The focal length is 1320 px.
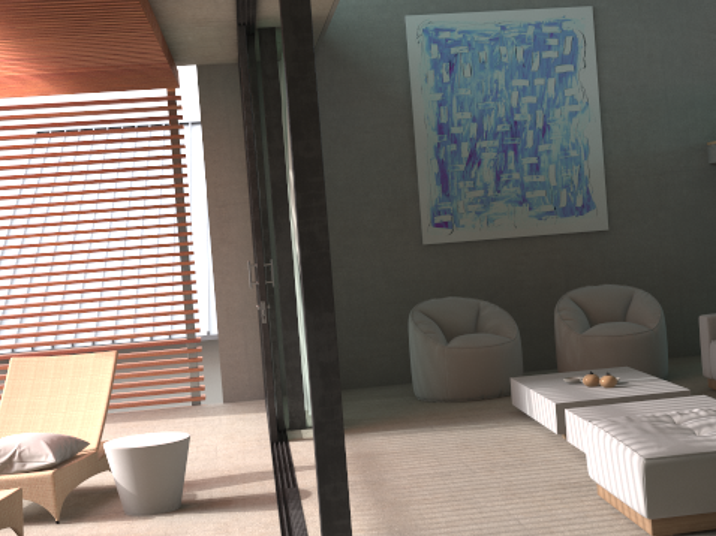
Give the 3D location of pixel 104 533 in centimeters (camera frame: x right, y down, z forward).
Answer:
(-131, 138, 704)

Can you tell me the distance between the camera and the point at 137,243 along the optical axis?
16.7 metres

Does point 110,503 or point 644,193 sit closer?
point 110,503

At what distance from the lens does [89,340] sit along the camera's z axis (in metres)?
11.7

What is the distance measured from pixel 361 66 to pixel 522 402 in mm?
3799

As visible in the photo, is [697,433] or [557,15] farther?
[557,15]

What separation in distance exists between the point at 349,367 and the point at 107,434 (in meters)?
2.34

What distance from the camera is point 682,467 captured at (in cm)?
576

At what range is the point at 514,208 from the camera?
11.9m

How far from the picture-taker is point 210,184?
38.4ft

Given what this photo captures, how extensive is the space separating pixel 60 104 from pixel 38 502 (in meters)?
5.09

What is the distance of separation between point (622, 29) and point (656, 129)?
97 cm

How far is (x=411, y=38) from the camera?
11.8 meters

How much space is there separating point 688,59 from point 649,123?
0.71 meters

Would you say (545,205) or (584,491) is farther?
(545,205)

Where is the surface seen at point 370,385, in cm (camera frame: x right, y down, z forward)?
(12, 105, 1188)

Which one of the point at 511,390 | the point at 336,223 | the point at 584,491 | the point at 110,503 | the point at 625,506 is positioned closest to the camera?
the point at 625,506

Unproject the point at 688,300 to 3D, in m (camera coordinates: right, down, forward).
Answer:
(3.06, 0.30, 12.10)

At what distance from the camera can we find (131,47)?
8.91 meters

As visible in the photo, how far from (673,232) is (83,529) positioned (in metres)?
6.76

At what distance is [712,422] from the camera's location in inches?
248

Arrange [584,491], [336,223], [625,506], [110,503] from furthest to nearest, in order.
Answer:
[336,223] > [110,503] > [584,491] > [625,506]

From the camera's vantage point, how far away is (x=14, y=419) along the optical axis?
8.24 m
